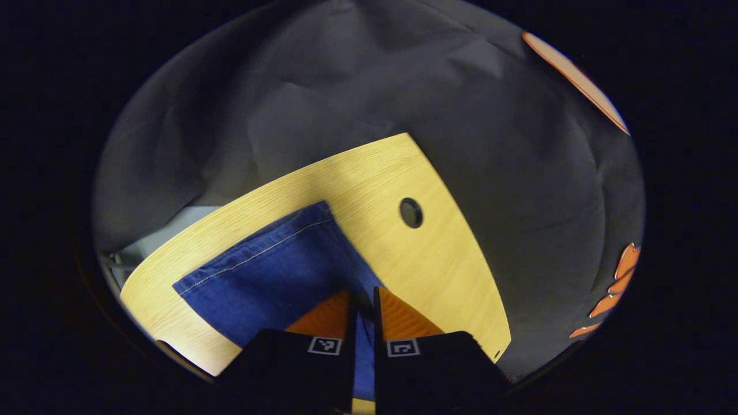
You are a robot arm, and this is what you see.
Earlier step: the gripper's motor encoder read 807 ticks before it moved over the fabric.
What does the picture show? A gripper with orange fingertips is over a piece of blue fabric on a light wooden board with a round hole, against a dark backdrop.
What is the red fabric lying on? The fabric is blue, not red, and it lies on a light wooden board.
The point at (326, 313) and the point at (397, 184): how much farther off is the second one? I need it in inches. 9.7 inches
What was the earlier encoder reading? 807 ticks
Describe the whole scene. A wide-angle view looks past a black gripper with orange pads and small printed markers. Below it, dark blue fabric with a pale stitched line lies on a light wooden board with a hole in it. The surroundings are a wrinkled dark grey surface, with a few orange-edged shapes at the right.
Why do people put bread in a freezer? Freezing bread keeps it from going mouldy, so it lasts longer.
